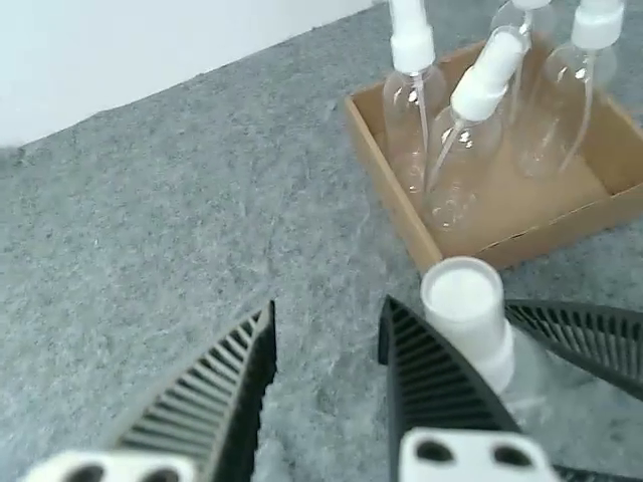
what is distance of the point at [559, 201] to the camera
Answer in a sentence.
The depth is 0.301 metres.

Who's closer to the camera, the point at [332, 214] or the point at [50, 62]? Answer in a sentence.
The point at [332, 214] sits closer.

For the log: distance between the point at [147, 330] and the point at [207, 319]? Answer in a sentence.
I'd say 0.044 metres.

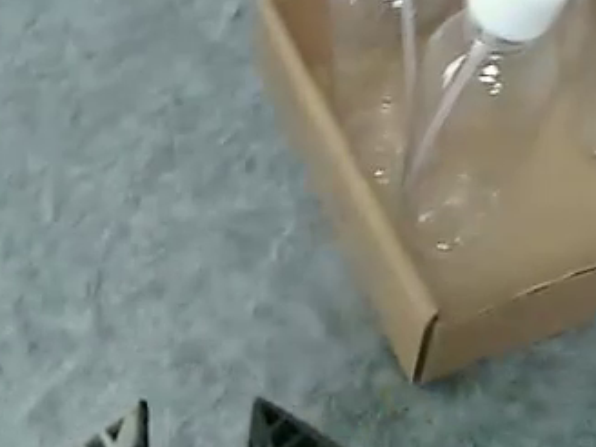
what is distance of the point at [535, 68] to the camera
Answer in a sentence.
The depth is 0.234 metres.

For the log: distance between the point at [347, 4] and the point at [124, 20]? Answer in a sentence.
I'd say 0.133 metres.

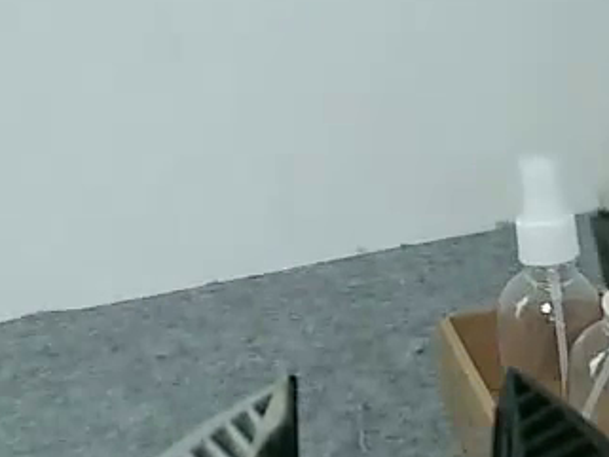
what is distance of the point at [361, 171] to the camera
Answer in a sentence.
The depth is 0.540 metres.

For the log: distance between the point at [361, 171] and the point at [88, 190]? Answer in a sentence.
I'd say 0.169 metres.

